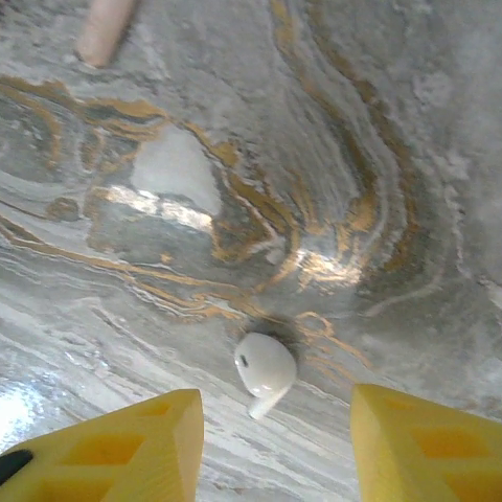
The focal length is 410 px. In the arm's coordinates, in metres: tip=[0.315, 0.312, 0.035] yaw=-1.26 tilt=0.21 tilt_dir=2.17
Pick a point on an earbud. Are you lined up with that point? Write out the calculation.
Earbud: pixel (265, 363)
Spot straight below the gripper: (288, 355)
Error right in the picture ≈ -0.006 m
Error up in the picture ≈ -0.002 m
Picture right, in the arm's axes = (cos(yaw), sin(yaw)) = (cos(-1.26), sin(-1.26)) = (0.306, -0.952)
Picture up, in the arm's axes = (-sin(yaw), cos(yaw)) = (0.952, 0.306)
Move = error right × picture right + error up × picture up = -0.006 × (0.306, -0.952) + (-0.002) × (0.952, 0.306) = (-0.004, 0.005) m
Target = tip + move = (0.315, 0.312) + (-0.004, 0.005) = (0.311, 0.317) m
Length of the move = √((-0.004)² + 0.005²) = 0.006 m
Lined up (within 0.02 m)? 0.006 < 0.02, so yes
